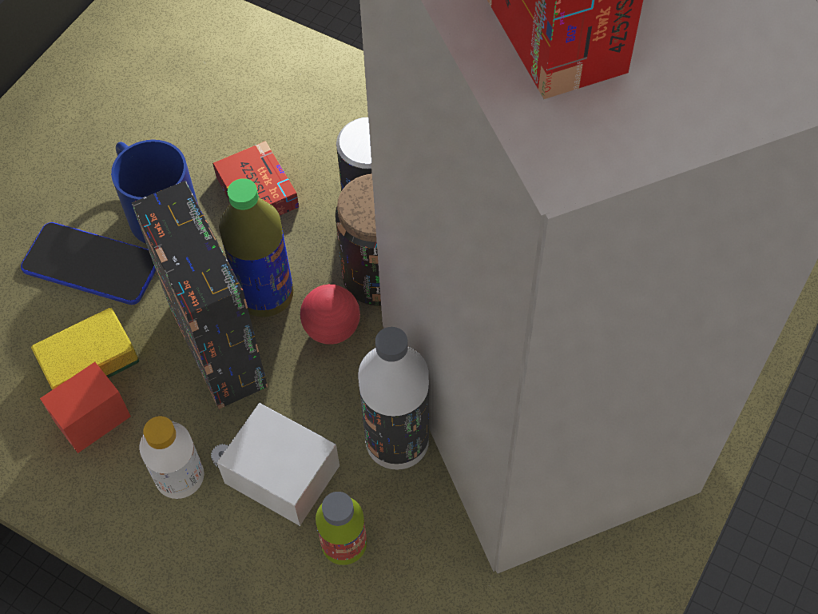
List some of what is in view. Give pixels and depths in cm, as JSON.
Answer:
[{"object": "block", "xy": [85, 407], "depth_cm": 126.4}]

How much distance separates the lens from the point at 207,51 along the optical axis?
1.60 meters

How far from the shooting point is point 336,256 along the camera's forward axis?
56.21 inches

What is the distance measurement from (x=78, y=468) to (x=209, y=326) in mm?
245

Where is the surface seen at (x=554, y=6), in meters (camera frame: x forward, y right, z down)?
(0.667, 0.080, -0.165)

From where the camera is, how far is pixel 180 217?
120.9 cm

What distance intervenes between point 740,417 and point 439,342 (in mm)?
405

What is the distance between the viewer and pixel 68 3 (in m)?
1.61

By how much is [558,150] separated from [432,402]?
559 mm

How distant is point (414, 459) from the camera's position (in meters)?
1.28

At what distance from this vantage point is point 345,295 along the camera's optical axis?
1330 mm

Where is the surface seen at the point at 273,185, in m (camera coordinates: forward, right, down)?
(1.445, -0.162, -0.145)

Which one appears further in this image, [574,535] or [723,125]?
[574,535]

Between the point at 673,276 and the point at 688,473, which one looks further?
the point at 688,473

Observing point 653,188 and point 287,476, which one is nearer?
point 653,188

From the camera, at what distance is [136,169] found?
4.690ft

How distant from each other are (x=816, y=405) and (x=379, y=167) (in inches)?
53.91

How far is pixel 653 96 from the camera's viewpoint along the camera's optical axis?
0.73 metres
